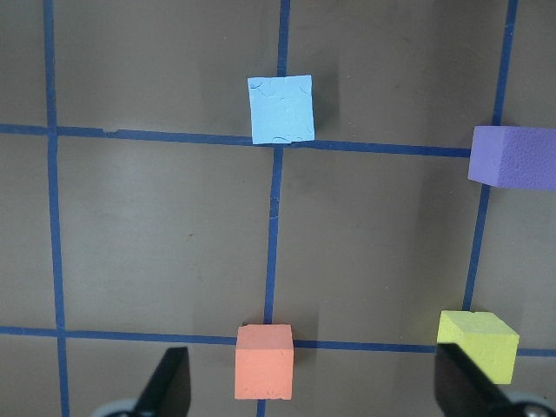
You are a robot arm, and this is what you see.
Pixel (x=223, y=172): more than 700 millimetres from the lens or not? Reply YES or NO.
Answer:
NO.
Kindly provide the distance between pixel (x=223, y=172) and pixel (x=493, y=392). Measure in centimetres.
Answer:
36.9 centimetres or so.
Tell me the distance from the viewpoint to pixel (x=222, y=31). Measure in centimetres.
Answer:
Somewhere near 41.8 centimetres.
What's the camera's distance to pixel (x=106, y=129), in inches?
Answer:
Close to 17.1 inches.
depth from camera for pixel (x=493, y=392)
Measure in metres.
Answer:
Depth: 0.111 metres.
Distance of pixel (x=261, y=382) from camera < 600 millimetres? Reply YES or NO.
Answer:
YES.
